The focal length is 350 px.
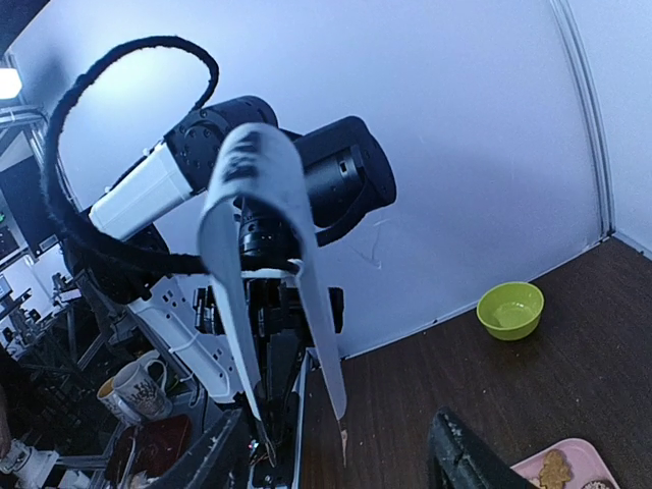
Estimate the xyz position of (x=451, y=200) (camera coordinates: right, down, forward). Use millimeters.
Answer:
(215, -74, 590)

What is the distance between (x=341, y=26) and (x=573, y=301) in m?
0.60

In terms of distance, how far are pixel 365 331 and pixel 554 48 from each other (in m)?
0.68

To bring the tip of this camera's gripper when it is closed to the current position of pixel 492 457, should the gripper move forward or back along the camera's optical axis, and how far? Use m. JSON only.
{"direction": "back", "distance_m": 0.032}

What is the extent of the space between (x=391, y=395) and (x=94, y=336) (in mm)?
3797

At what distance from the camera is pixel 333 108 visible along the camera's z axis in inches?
20.85

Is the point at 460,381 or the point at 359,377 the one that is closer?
the point at 460,381

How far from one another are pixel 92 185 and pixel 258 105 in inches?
20.49

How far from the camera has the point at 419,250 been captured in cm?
62.8

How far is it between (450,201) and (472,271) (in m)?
0.16

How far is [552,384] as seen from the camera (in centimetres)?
38.5

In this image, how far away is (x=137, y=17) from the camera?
0.45 metres

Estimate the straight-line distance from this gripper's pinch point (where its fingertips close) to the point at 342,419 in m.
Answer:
0.48

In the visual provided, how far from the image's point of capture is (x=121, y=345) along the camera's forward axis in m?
1.12

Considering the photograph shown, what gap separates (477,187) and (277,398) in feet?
1.71

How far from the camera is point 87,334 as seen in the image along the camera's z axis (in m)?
3.00

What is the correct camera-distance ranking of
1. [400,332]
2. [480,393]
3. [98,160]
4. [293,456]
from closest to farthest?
[480,393]
[293,456]
[98,160]
[400,332]

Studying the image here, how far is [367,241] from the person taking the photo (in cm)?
62.4

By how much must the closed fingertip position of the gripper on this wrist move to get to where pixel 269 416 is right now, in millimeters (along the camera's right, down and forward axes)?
(-40, 53, 102)

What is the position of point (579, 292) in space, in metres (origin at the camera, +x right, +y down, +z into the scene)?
(0.434, 0.089, 0.493)

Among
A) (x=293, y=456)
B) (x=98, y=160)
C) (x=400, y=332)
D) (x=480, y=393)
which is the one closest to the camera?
(x=480, y=393)

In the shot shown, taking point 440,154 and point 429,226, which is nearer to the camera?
point 440,154

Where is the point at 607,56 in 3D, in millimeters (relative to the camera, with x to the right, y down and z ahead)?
(471, -316, 397)

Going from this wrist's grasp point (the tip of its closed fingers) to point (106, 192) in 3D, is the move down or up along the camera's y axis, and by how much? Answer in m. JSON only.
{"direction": "up", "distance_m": 0.110}

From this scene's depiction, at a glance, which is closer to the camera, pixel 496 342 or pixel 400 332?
pixel 496 342

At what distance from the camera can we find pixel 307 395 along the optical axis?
598 millimetres

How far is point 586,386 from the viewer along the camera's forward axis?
1.149ft
